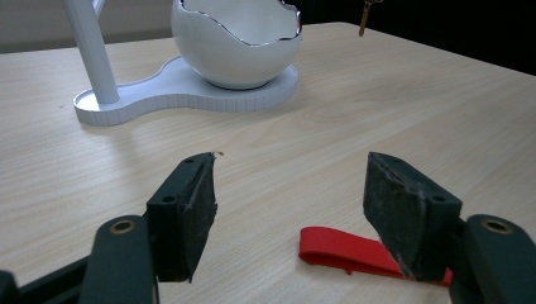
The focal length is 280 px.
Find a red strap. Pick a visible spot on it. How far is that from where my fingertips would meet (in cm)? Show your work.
Where the fingertips would meet: at (291, 170), depth ≈ 11.4 cm
Red strap: at (331, 248), depth ≈ 14.6 cm
Forward = object depth − fingertip depth = 14.6 − 11.4 = 3.2 cm
Right of the fingertips ≈ 2.4 cm
Down from the fingertips ≈ 4.4 cm
Straight-line distance = √(forward² + right² + down²) = √(3.2² + 2.4² + 4.4²) = 5.9 cm
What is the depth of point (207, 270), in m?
0.145
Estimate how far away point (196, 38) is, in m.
0.246
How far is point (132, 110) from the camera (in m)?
0.259
